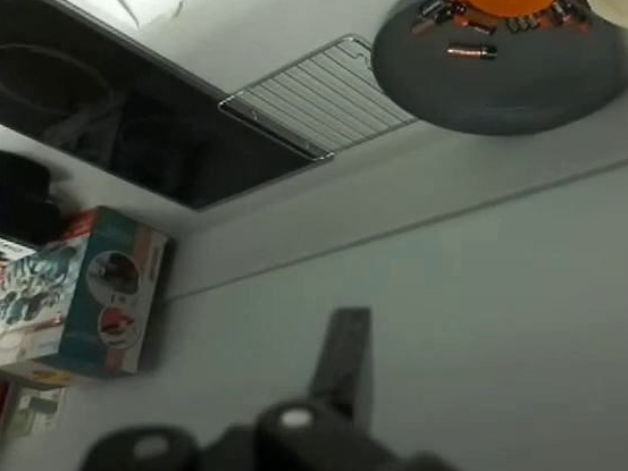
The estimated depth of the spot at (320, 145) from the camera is 111.9 cm.
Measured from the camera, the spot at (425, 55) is 85.2 cm away.
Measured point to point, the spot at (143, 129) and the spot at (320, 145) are 23.7 cm apart.
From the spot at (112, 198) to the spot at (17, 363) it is 28.9 cm.
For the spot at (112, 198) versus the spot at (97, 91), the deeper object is the spot at (112, 198).
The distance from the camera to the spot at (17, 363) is 134.8 cm.
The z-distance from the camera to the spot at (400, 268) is 101.6 cm.
